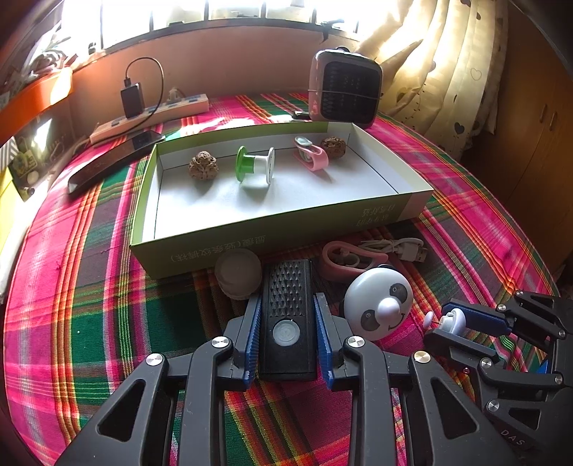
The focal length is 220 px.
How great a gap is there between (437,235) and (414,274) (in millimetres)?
67

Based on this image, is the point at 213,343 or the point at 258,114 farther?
the point at 258,114

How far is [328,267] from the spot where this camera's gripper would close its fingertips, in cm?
3.3

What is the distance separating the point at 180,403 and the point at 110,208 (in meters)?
0.194

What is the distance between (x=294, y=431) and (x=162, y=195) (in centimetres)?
21.1

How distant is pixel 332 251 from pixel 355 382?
89 millimetres

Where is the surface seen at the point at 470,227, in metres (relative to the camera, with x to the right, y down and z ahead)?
(0.223, -0.020, 0.199)

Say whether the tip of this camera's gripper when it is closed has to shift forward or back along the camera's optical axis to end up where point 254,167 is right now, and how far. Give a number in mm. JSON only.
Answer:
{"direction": "forward", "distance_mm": 54}

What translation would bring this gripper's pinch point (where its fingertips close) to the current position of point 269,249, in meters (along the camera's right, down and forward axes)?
(-0.011, -0.031, 0.018)

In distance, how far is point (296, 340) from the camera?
0.096 metres

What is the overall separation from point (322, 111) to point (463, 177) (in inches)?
10.80

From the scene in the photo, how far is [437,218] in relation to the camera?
20.0cm

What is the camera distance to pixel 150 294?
0.410 feet

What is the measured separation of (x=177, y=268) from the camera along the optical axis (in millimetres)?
131

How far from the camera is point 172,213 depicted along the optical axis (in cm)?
16.9

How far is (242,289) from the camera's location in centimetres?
11.8

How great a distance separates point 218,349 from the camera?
0.241 feet

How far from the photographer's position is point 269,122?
31.1 centimetres

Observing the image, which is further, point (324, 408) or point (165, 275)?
point (165, 275)

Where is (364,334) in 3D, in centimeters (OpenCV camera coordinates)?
(4.3, 4.9, 10.9)

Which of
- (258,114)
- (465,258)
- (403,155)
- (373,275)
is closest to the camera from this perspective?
(373,275)

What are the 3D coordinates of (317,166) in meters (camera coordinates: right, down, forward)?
(0.031, -0.079, 0.213)

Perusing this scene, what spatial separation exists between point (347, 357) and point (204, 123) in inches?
14.40

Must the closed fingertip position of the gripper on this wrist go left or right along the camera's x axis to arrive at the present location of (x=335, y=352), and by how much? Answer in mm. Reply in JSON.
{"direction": "right", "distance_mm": 19}

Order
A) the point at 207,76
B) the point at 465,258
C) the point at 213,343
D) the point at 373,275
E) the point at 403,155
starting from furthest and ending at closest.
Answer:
the point at 207,76
the point at 403,155
the point at 465,258
the point at 373,275
the point at 213,343

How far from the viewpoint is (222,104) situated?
38.5 centimetres

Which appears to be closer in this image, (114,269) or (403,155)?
(114,269)
